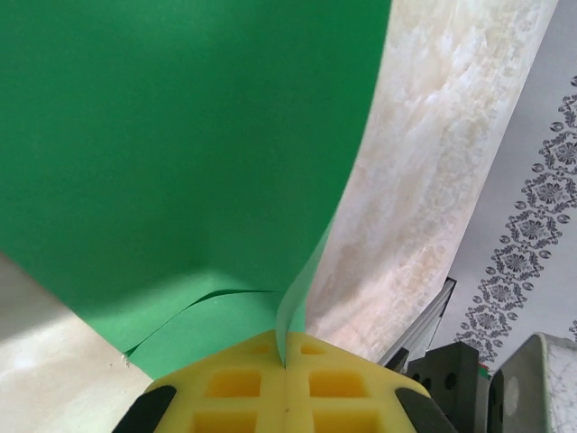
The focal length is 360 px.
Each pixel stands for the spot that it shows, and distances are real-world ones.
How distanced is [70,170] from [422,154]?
0.218 meters

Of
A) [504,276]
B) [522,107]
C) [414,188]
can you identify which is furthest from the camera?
[504,276]

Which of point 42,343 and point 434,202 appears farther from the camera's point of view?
point 434,202

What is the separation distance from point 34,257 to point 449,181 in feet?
1.068

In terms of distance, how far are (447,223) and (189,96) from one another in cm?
36.2

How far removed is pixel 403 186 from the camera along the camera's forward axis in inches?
9.23

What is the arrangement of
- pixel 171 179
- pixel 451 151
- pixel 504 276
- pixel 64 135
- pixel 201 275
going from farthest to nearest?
pixel 504 276 → pixel 451 151 → pixel 201 275 → pixel 171 179 → pixel 64 135

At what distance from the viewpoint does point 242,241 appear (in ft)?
0.412

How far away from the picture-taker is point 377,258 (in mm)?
250

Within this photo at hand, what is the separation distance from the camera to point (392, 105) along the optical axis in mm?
178

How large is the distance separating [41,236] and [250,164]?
0.197 ft

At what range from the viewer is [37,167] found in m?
0.070

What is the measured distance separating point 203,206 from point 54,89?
0.157ft

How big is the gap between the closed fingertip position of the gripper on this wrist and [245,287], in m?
0.047

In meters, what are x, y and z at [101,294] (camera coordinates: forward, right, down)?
(0.092, -0.047, 0.019)

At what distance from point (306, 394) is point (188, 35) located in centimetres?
8.1

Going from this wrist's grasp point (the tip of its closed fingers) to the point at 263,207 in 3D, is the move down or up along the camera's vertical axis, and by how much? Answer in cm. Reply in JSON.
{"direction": "up", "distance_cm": 3.9}

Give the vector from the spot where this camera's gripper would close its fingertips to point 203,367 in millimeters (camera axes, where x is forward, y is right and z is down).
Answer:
(-23, -17, -4)

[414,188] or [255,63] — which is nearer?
[255,63]

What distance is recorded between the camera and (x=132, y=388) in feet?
0.377

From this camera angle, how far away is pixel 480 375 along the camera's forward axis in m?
0.123

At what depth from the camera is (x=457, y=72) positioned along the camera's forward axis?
9.13 inches

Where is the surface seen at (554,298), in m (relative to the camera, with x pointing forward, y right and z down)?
(0.546, 0.424, 0.122)

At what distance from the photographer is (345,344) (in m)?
0.274

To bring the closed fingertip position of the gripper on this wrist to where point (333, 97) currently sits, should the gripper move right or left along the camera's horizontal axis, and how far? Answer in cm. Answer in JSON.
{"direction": "right", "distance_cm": 1.9}

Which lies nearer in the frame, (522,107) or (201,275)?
(201,275)

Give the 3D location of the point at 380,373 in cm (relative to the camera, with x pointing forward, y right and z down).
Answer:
(6.9, 1.9, 3.0)
